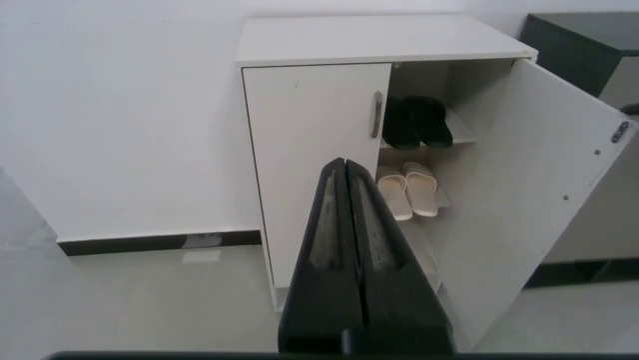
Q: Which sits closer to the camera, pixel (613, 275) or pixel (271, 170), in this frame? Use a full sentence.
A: Of pixel (613, 275) and pixel (271, 170), the one in front from the camera's view is pixel (271, 170).
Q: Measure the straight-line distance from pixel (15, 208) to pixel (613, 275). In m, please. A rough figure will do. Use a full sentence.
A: A straight line from pixel (15, 208) to pixel (613, 275) would be 2.27 m long.
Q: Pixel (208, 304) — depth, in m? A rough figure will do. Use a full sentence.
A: The estimated depth of pixel (208, 304) from the camera is 1.07 m.
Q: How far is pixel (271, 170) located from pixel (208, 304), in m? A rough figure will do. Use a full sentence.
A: The distance of pixel (271, 170) from pixel (208, 304) is about 0.63 m.
